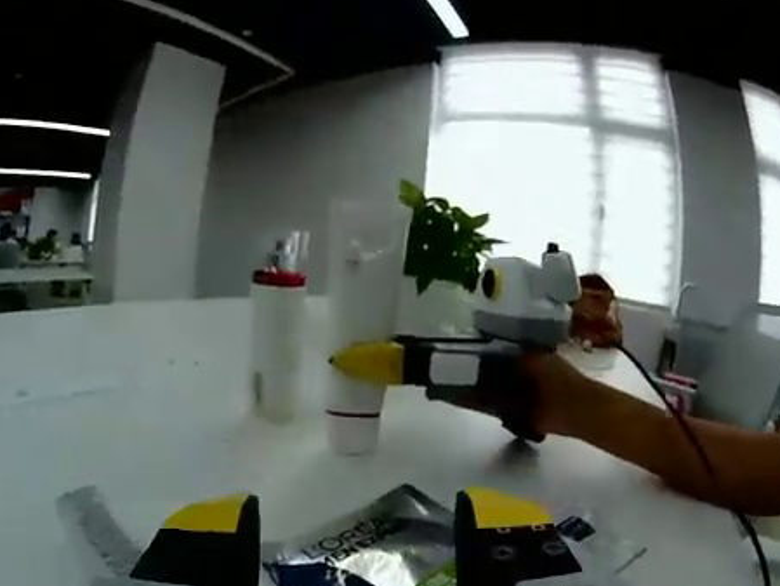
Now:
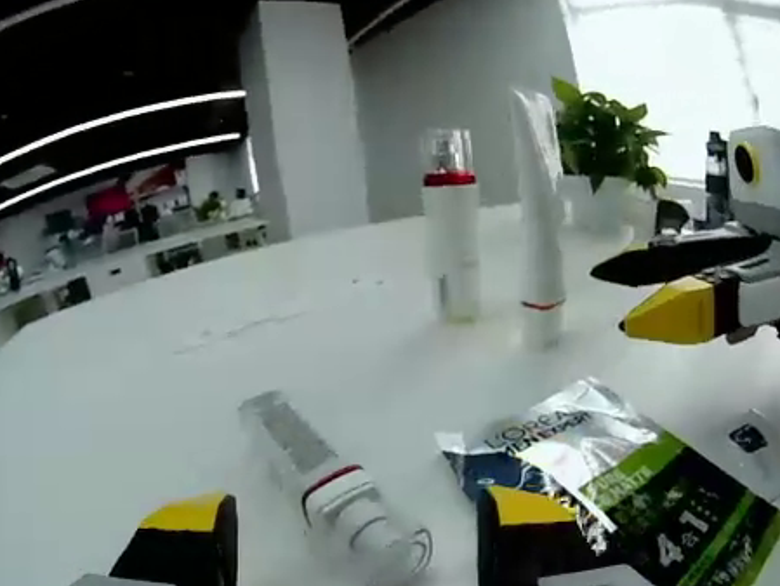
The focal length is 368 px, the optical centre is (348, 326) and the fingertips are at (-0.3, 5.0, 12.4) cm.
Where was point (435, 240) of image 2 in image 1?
[259, 336]
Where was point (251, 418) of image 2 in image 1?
[68, 514]
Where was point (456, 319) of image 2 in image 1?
[268, 419]
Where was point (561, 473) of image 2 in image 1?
[385, 581]
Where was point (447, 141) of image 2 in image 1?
[284, 241]
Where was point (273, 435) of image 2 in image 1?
[91, 539]
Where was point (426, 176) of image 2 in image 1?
[256, 272]
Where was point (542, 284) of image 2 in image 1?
[352, 393]
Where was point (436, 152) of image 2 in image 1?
[272, 250]
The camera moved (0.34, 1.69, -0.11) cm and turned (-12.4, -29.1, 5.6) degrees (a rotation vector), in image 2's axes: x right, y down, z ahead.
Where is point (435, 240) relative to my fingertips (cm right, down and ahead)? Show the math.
In image 1: (259, 336)
Lens distortion: too large to triangulate
Depth ≈ 30.0 cm
Right of the camera ≈ 7.4 cm
Down from the camera ≈ -7.3 cm
From the fingertips = (right, down, depth) − fingertips = (7.4, -7.3, 30.0) − (-0.3, 5.0, 12.4) = (7.7, -12.3, 17.6) cm
Between the fingers? no
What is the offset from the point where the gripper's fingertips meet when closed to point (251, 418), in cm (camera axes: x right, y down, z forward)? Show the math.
In image 1: (68, 514)
Lens distortion: too large to triangulate
Depth ≈ 17.2 cm
Right of the camera ≈ -4.8 cm
Down from the camera ≈ 4.5 cm
From the fingertips = (right, down, depth) − fingertips = (-4.8, 4.5, 17.2) − (-0.3, 5.0, 12.4) = (-4.5, -0.5, 4.8) cm
Between the fingers? no
